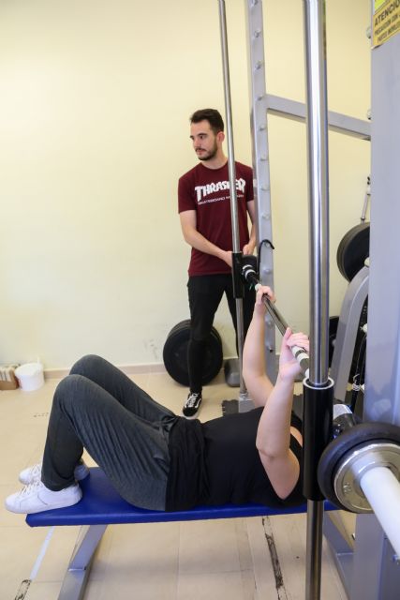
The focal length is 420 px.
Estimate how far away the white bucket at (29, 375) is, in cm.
278.7
